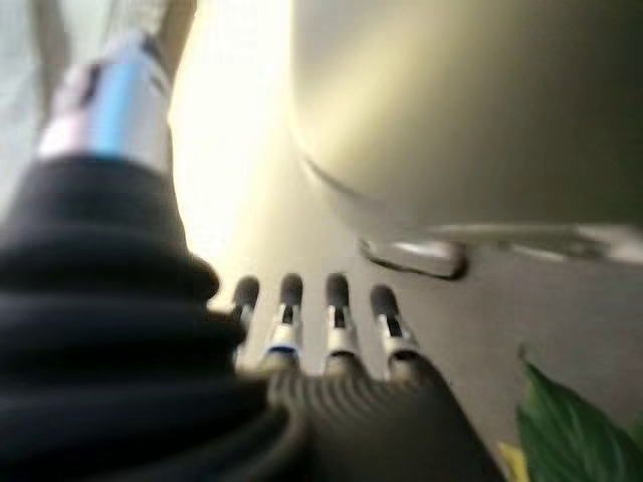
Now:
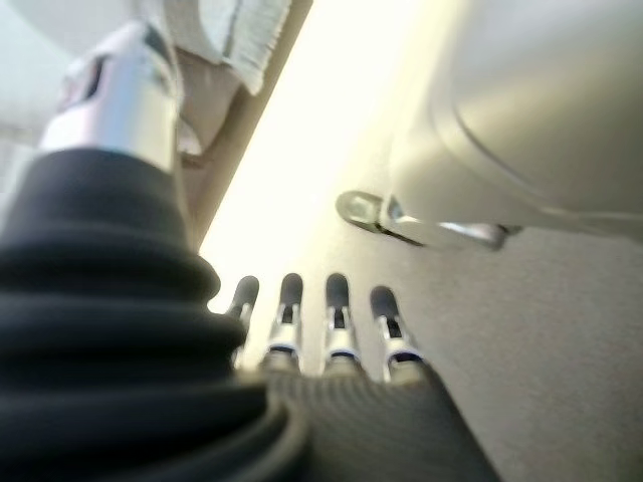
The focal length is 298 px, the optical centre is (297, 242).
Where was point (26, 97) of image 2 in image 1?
out of view
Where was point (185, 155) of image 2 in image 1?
hidden
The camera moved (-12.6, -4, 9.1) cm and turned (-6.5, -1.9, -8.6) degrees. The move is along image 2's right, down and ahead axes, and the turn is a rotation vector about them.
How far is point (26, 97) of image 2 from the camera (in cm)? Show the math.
Same point in image 1: out of view, so can't triangulate
Depth by eye ≈ 32.2 cm
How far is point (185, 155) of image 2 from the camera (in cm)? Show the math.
Same point in image 1: hidden, so can't triangulate
Depth by eye ≈ 43.4 cm
